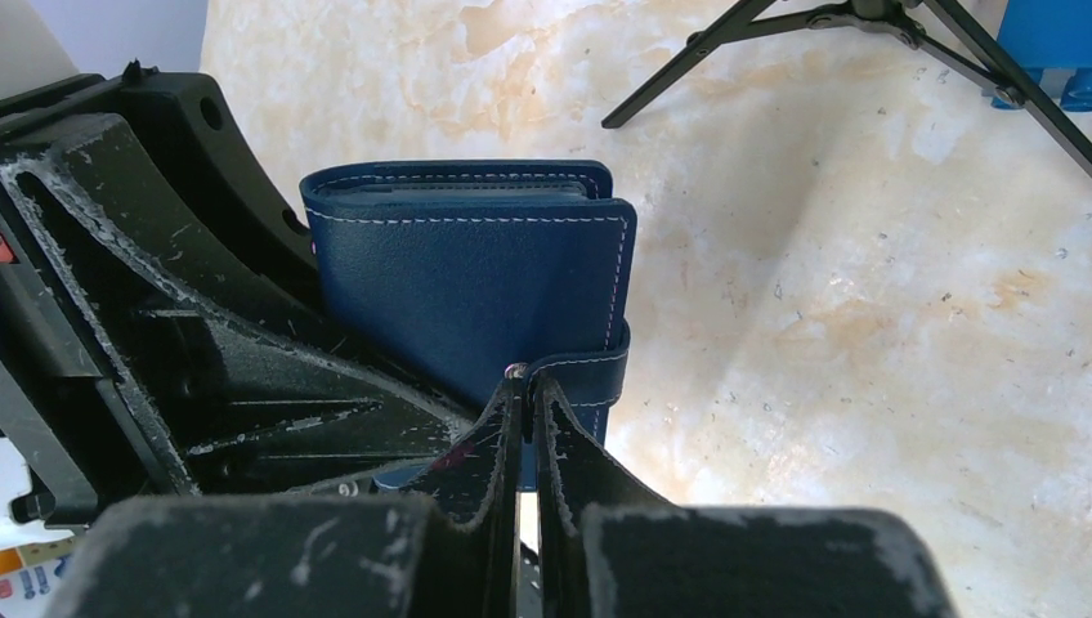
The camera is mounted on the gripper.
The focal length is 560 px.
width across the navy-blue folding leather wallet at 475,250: 72 millimeters
